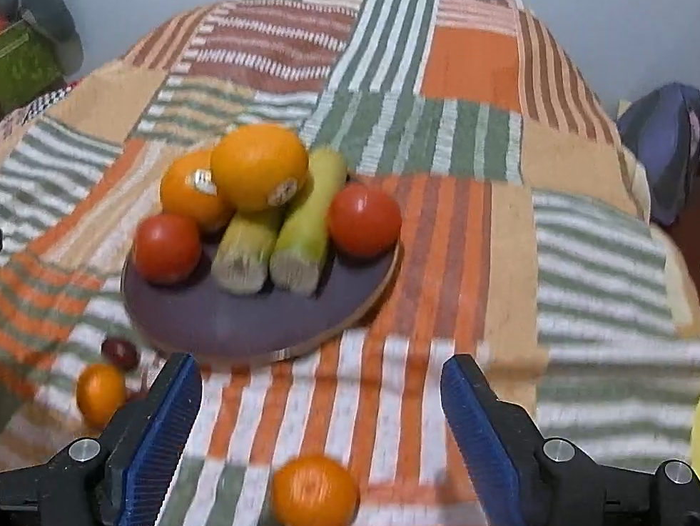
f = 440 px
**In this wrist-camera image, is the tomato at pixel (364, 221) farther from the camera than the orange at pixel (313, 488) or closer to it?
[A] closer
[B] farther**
[B] farther

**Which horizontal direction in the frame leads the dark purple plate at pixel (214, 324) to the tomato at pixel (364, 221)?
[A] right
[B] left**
[A] right

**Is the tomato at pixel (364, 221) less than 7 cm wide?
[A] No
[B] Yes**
[B] Yes

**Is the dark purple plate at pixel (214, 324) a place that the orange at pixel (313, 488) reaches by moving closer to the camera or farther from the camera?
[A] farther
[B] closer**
[A] farther

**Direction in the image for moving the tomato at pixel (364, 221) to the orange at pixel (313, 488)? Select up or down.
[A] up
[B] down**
[B] down

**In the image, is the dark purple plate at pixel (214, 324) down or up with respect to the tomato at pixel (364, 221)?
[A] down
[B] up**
[A] down

